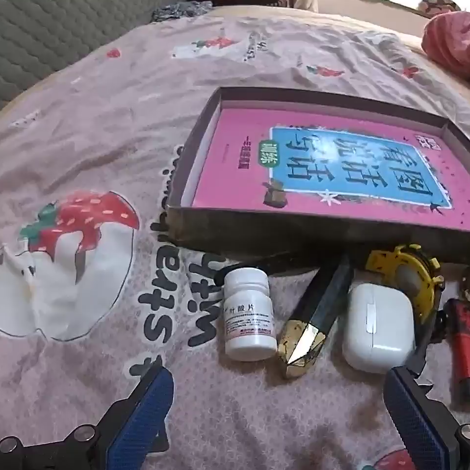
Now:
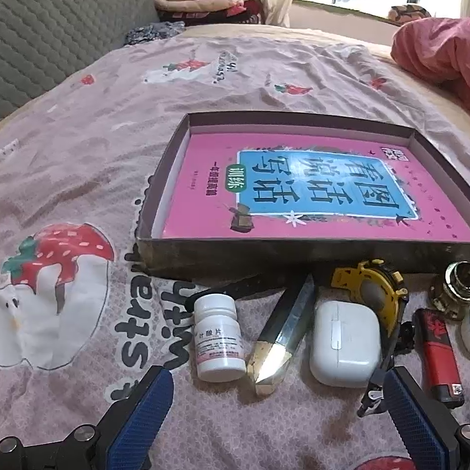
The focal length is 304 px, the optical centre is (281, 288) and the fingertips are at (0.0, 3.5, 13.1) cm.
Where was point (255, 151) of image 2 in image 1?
[288, 129]
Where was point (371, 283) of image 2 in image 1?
[407, 268]
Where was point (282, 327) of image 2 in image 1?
[316, 307]
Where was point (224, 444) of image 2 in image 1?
[249, 427]
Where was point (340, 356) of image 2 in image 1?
[374, 341]
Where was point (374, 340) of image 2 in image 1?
[408, 326]
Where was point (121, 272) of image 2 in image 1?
[147, 241]
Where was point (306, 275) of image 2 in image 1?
[342, 255]
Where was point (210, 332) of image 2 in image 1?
[242, 307]
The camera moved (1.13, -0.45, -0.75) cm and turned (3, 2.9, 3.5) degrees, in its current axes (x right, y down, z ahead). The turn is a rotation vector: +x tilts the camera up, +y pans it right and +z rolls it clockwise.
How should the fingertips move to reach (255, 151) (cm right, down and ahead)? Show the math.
Match in image 1: (288, 129)
Lens distortion: too large to triangulate
Depth ~ 30.6 cm
Right of the camera ~ -2.7 cm
Down from the camera ~ -14.8 cm
Offset = (right, down, depth) - fingertips = (-2.7, -14.8, 30.6) - (0.0, 3.5, 13.1) = (-2.7, -18.3, 17.5) cm
If I closed now, would that point be between the fingertips? no
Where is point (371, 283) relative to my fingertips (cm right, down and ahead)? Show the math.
Match in image 1: (407, 268)
Lens distortion: too large to triangulate
Depth ~ 19.7 cm
Right of the camera ~ 6.0 cm
Down from the camera ~ -0.3 cm
Offset = (right, down, depth) - fingertips = (6.0, -0.3, 19.7) - (0.0, 3.5, 13.1) = (6.0, -3.8, 6.6) cm
If I closed now, would that point be between the fingertips? no
